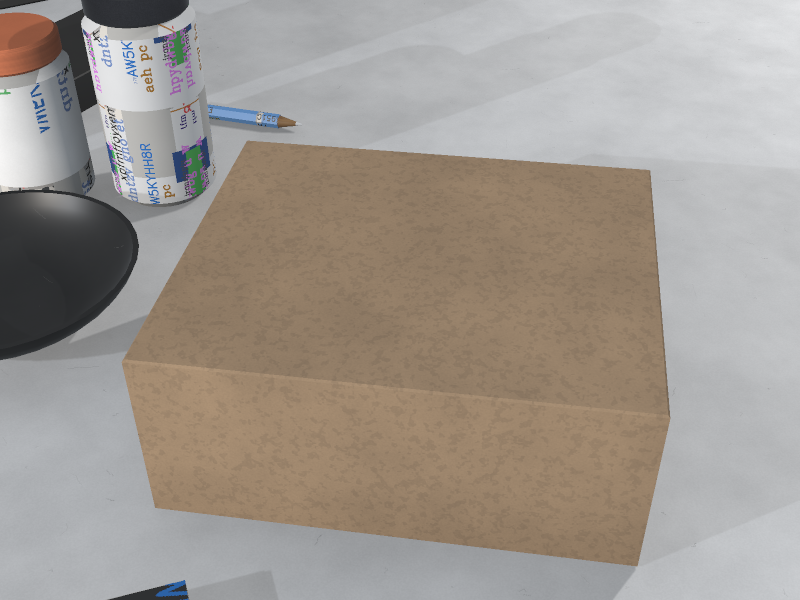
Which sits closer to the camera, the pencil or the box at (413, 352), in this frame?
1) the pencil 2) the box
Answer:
2) the box
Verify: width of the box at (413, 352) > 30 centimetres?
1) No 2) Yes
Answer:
1) No
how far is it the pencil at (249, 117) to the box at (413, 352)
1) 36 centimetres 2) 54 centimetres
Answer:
1) 36 centimetres
